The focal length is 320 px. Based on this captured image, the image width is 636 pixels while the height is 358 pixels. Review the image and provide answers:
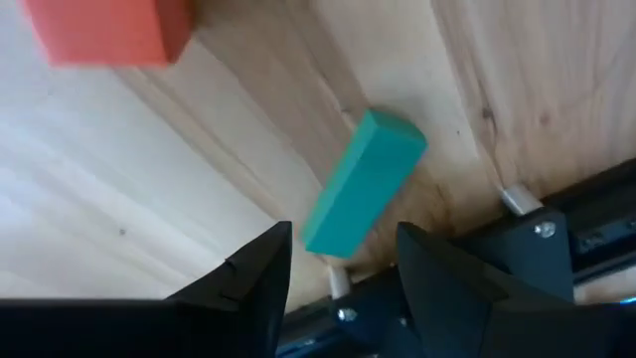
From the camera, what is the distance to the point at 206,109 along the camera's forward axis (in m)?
0.114

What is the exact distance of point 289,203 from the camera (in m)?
0.148

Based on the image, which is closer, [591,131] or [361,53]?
[361,53]

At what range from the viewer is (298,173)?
0.451 ft

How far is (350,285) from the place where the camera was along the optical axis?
185mm

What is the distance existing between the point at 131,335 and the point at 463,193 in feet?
0.510

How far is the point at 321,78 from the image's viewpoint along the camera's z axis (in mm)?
113

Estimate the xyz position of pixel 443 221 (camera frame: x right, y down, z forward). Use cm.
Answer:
(6.6, 2.1, 17.1)

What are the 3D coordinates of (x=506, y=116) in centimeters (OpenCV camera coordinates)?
(7.8, -2.7, 13.4)

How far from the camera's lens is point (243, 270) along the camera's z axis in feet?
0.227

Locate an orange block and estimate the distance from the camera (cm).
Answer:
[103, 29], 6.9 cm

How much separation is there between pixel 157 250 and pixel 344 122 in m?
0.108

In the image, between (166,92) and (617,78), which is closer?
(166,92)

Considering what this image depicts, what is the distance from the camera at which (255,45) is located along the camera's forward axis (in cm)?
10.3

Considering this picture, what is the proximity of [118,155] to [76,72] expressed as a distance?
0.105 ft

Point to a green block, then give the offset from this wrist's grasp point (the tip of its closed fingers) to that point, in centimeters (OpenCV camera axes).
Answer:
(362, 183), offset (0.7, -1.8, 2.1)

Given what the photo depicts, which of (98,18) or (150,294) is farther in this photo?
(150,294)

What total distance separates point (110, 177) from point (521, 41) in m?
0.163

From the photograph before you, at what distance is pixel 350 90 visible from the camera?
118 mm

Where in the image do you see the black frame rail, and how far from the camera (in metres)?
(556, 248), 0.159 metres
